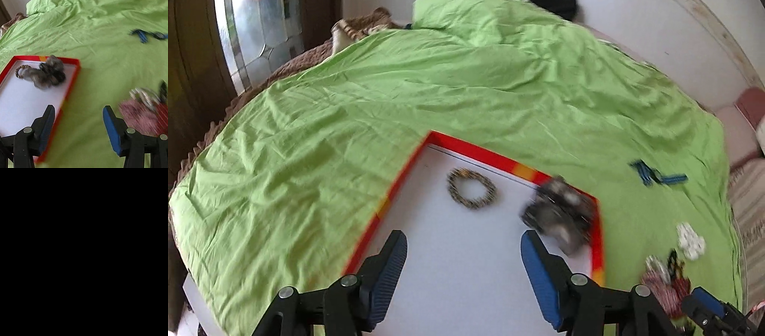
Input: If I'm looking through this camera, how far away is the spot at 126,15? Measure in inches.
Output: Around 15.5 inches.
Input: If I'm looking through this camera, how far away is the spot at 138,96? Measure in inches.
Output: Around 9.2 inches.
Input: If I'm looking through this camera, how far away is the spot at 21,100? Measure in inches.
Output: Around 11.2 inches.
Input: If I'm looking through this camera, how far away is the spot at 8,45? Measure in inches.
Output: Around 19.8 inches.
